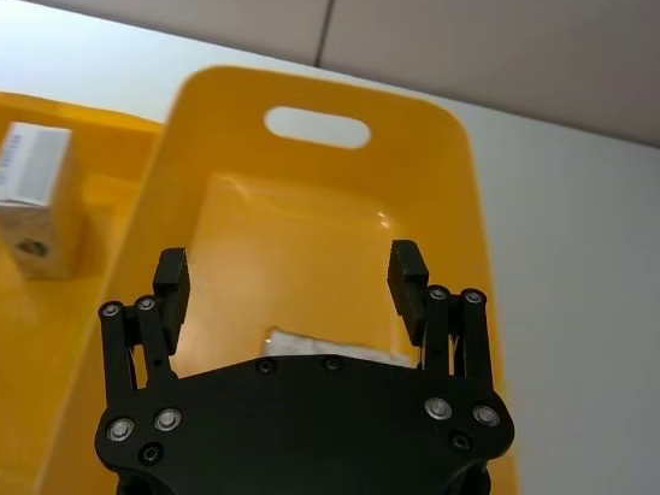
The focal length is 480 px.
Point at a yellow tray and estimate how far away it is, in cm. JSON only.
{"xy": [287, 223], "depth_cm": 40.4}
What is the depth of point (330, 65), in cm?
52.4
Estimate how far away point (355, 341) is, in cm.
35.7
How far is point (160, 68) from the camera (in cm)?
48.4
